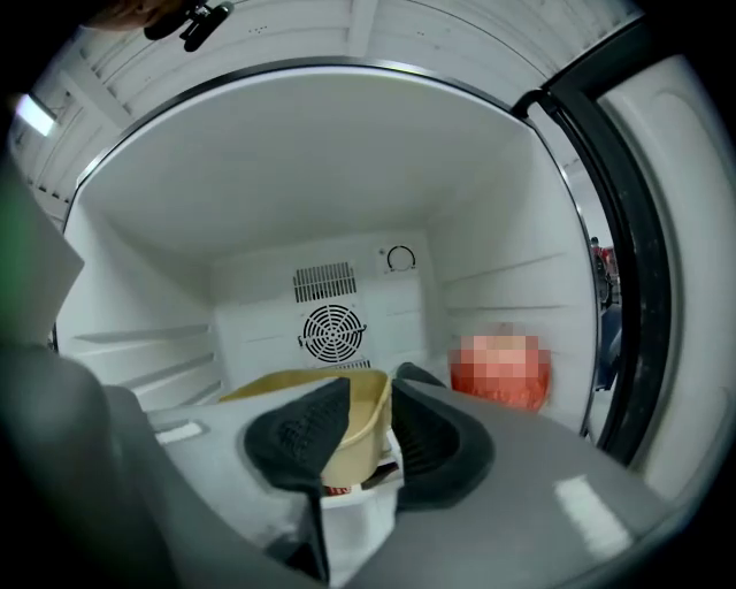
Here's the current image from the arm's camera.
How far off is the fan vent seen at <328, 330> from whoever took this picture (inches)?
9.4
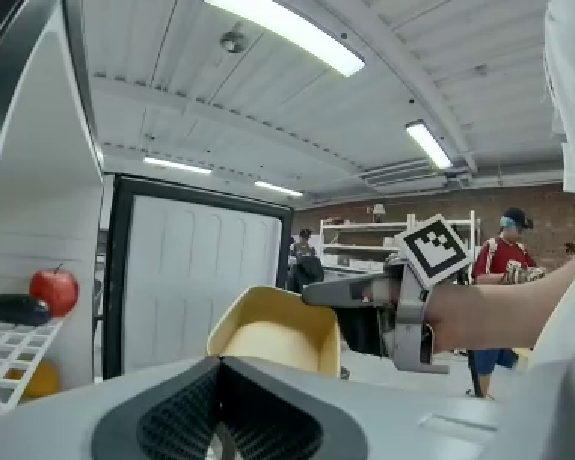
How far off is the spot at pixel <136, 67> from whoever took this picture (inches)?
69.5
